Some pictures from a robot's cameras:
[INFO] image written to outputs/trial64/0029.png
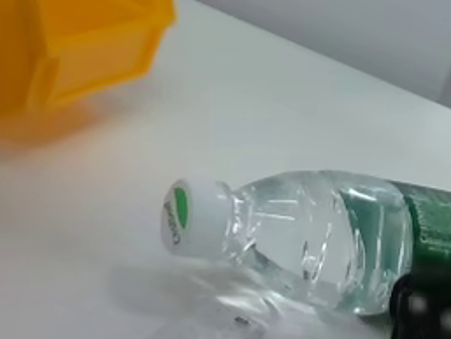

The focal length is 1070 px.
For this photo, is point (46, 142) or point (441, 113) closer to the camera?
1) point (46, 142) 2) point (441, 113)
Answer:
1
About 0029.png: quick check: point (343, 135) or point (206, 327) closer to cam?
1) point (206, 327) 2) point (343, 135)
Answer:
1
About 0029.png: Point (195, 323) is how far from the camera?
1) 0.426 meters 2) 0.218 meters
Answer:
1
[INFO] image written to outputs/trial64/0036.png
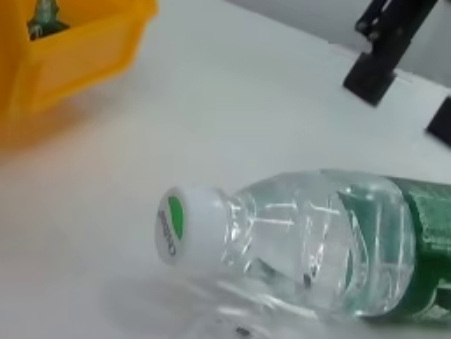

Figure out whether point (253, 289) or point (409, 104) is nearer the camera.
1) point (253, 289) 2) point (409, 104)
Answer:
1
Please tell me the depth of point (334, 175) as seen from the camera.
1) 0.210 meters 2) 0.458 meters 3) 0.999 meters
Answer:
2
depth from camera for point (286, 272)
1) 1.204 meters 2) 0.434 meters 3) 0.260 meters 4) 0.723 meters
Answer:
2
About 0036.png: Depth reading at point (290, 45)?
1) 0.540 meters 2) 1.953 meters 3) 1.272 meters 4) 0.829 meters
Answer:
4
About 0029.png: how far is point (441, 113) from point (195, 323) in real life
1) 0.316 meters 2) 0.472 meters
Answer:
2
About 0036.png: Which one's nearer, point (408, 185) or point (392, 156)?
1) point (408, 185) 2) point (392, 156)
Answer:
1
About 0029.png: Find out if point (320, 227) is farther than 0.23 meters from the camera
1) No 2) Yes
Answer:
2
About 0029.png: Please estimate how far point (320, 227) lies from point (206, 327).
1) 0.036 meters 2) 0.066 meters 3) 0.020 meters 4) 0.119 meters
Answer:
2
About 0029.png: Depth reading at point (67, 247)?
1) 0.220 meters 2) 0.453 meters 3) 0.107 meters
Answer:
2
